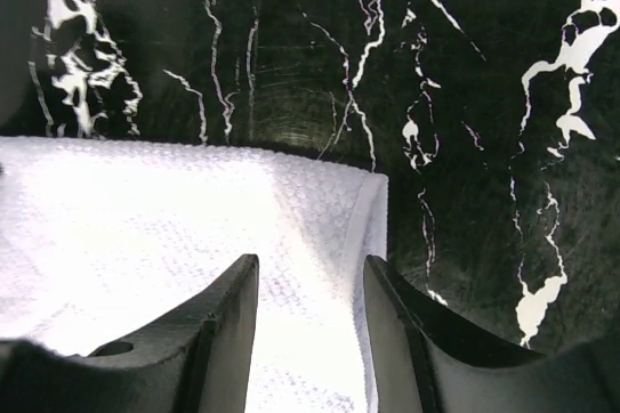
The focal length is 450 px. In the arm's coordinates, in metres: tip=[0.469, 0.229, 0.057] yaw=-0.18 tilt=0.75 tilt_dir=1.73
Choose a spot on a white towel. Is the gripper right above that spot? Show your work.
White towel: pixel (94, 236)
Where the gripper would land: (337, 240)
Gap right in the image ≈ -0.127 m
Gap up in the image ≈ -0.007 m
Image right, in the arm's axes = (cos(yaw), sin(yaw)) = (cos(-0.18), sin(-0.18)) = (0.984, -0.179)
Image up, in the arm's axes = (-sin(yaw), cos(yaw)) = (0.179, 0.984)
Move = gap right × image right + gap up × image up = -0.127 × (0.984, -0.179) + (-0.007) × (0.179, 0.984) = (-0.126, 0.016) m
Goal = tip + move = (0.469, 0.229) + (-0.126, 0.016) = (0.343, 0.245) m
Length of the move = √((-0.126)² + 0.016²) = 0.127 m
Lined up (within 0.02 m)? 0.127 ≥ 0.02, so no
